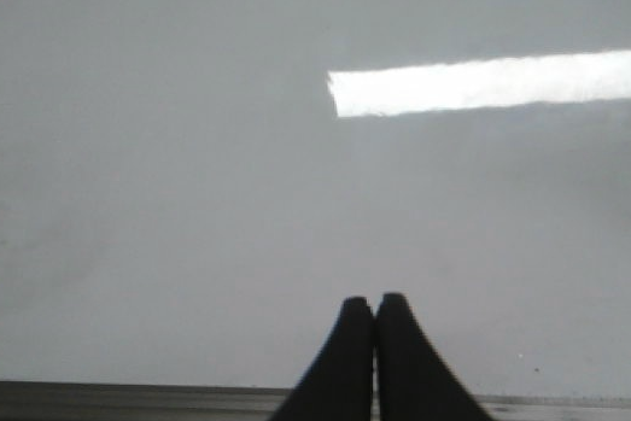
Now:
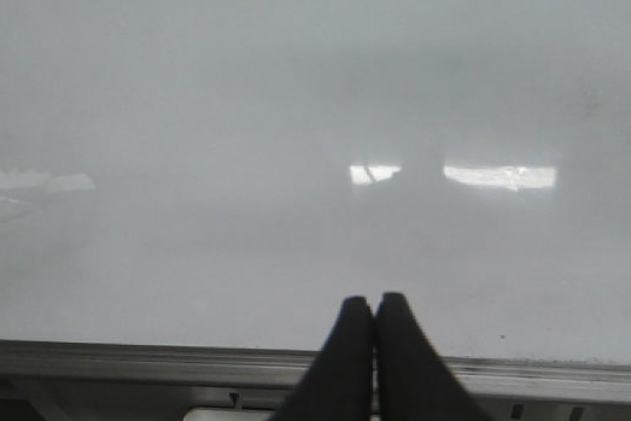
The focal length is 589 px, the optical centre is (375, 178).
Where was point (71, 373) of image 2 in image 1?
[44, 415]
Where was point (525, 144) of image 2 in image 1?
[542, 159]
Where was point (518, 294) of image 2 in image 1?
[550, 317]
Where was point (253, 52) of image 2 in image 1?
[283, 87]
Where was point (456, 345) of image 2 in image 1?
[483, 381]
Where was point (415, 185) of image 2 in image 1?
[433, 201]
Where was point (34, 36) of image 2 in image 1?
[90, 81]
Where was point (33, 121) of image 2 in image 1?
[70, 152]
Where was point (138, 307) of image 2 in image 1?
[132, 338]
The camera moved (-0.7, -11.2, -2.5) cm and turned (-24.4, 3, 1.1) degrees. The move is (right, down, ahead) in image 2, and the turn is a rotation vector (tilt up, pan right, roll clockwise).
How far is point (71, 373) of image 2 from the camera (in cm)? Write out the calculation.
Same point in image 1: (44, 415)
Lens distortion: small
With the camera's turn undone = (44, 415) rotated by (24.4, -3, -1.1) degrees = (31, 162)
Disparity in y = 162 − 373 = -211 px
Pixels from centre = 162 − 178 = -16 px
Depth = (focal length × move down − pixels from centre × move ahead) / disparity = (589 × (-11.2) − (-16) × (-2.5)) / (-211) = (-6596.8 − 40) / (-211) = -6636.8 / (-211) = 31.5 cm
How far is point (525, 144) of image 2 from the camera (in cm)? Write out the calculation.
Same point in image 1: (542, 159)
Lens distortion: small
With the camera's turn undone = (542, 159) rotated by (24.4, -3, -1.1) degrees = (523, -114)
Disparity in y = -114 − 144 = -258 px
Pixels from centre = -114 − 178 = -292 px
Depth = (focal length × move down − pixels from centre × move ahead) / disparity = (589 × (-11.2) − (-292) × (-2.5)) / (-258) = (-6596.8 − 730) / (-258) = -7326.8 / (-258) = 28.4 cm
